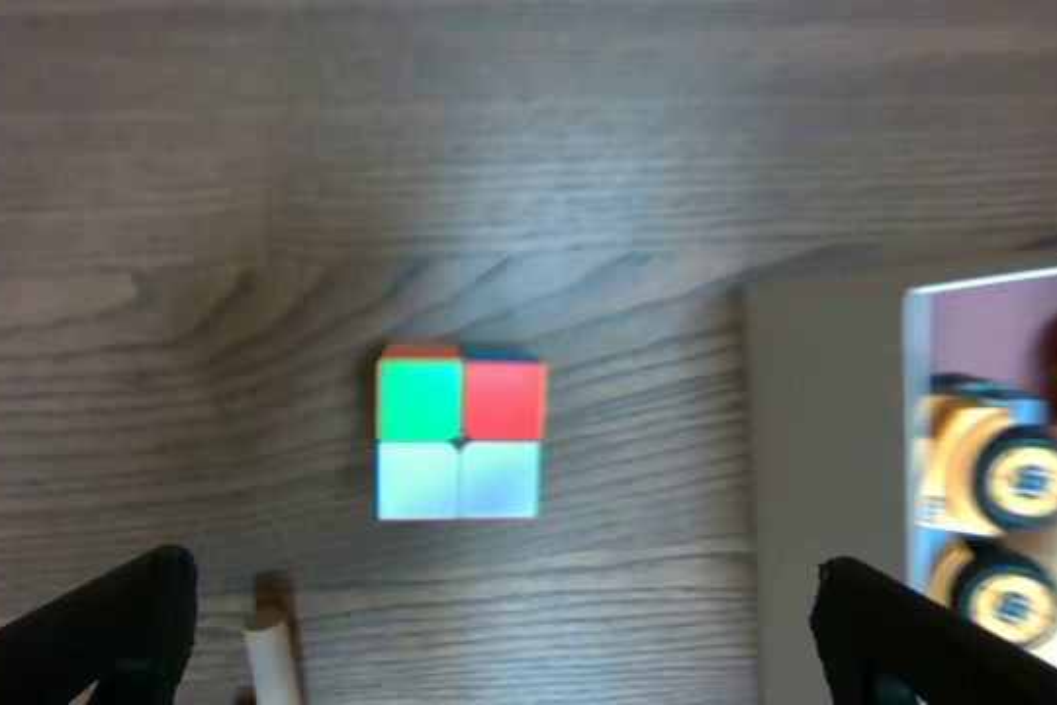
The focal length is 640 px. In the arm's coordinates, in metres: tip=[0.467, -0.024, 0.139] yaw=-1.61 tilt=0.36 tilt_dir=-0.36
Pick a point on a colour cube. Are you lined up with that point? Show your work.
Colour cube: pixel (460, 392)
Going straight down, the gripper lands at: (468, 429)
Gap right in the image: about -0.001 m
Gap up in the image: about 0.011 m
Image right, in the arm's axes = (cos(yaw), sin(yaw)) = (cos(-1.61), sin(-1.61)) = (-0.039, -0.999)
Image up, in the arm's axes = (-sin(yaw), cos(yaw)) = (0.999, -0.039)
Move = gap right * image right + gap up * image up = -0.001 * (-0.039, -0.999) + 0.011 * (0.999, -0.039) = (0.011, 0.001) m
Target = tip + move = (0.467, -0.024) + (0.011, 0.001) = (0.478, -0.023) m
Length of the move = sqrt(0.011^2 + 0.001^2) = 0.011 m
Lined up (within 0.02 m)? 0.011 < 0.02, so yes
